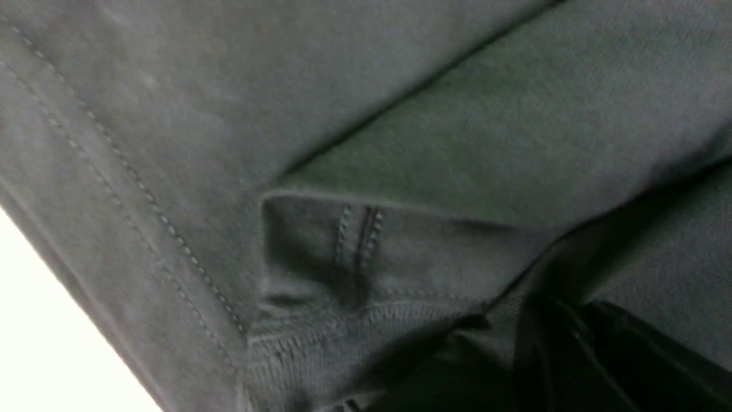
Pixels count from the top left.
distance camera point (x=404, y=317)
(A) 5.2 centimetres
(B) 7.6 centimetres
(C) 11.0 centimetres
C
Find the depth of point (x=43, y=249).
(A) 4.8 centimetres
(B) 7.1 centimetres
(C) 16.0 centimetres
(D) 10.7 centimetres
D
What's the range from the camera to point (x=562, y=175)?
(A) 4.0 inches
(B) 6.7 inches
A
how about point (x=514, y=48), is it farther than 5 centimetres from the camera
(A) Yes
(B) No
A
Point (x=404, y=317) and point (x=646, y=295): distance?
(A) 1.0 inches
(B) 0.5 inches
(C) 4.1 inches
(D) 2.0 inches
D
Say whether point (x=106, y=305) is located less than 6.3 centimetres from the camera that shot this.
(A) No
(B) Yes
A
